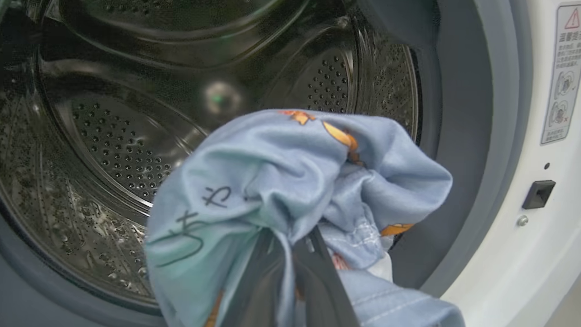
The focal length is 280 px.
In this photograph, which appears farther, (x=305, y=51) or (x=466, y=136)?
(x=305, y=51)

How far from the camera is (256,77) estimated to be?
0.434 meters

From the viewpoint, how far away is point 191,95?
0.425 meters

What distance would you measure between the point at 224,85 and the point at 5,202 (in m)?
0.304

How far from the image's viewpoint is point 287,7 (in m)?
0.392

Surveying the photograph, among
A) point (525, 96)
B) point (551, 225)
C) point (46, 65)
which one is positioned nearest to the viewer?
point (525, 96)

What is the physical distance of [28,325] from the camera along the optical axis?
0.154 m

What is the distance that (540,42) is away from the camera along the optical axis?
138mm

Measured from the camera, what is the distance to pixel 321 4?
0.408 metres

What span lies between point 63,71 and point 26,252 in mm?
303

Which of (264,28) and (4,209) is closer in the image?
(4,209)

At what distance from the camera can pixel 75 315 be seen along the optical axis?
189 mm

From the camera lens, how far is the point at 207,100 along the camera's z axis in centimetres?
43.4

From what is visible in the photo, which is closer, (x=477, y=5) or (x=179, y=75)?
(x=477, y=5)

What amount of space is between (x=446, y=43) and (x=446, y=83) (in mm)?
29

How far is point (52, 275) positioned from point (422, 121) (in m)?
0.304

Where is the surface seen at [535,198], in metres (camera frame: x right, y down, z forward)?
(0.178, 0.026, 0.191)

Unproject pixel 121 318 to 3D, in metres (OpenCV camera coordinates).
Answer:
(-0.137, 0.126, 0.219)

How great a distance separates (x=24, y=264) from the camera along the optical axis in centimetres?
17.4

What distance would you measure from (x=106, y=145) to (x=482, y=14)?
48.6cm

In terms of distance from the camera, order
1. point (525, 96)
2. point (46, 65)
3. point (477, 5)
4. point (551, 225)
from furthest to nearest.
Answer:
point (46, 65), point (551, 225), point (525, 96), point (477, 5)

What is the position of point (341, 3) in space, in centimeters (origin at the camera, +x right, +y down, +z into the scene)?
(7.6, -24.3, 41.3)

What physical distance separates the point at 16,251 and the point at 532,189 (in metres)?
0.350
